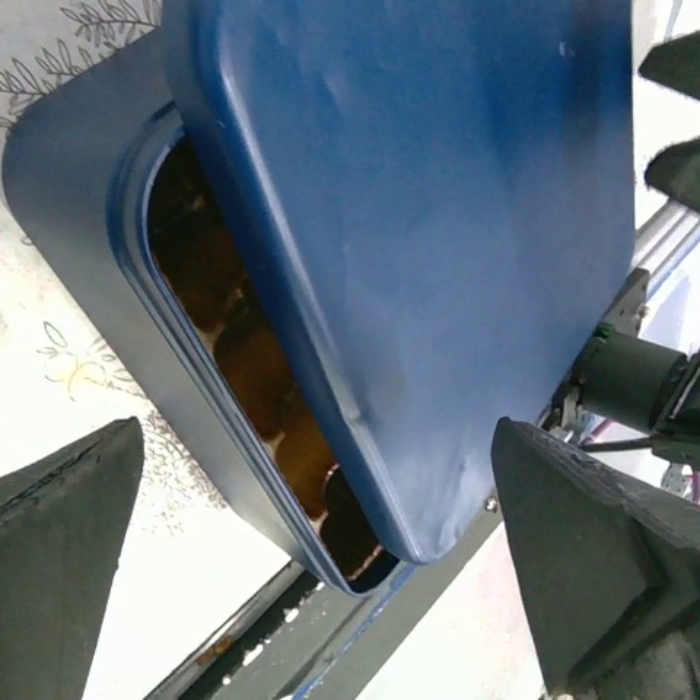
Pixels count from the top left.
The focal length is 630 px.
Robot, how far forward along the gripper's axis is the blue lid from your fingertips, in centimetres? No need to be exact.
5 centimeters
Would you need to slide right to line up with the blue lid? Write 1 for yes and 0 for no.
1
